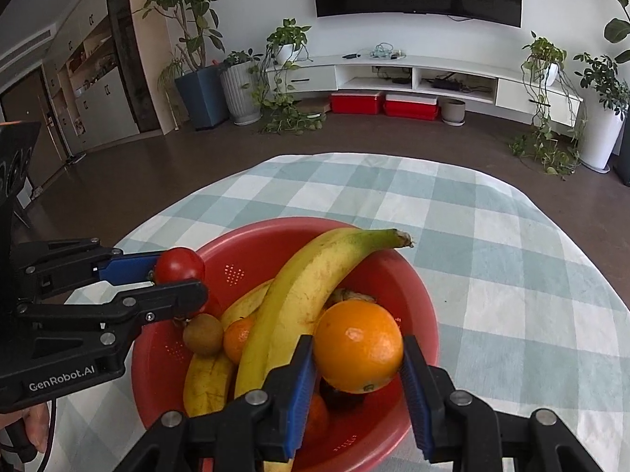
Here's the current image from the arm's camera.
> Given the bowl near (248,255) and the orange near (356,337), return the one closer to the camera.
The orange
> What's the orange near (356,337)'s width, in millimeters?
Roughly 33 millimeters
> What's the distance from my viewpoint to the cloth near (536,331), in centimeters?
Roughly 20.2 centimeters
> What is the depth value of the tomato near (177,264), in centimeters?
Roughly 14.1 centimeters
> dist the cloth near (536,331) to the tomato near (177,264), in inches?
Roughly 10.2 inches
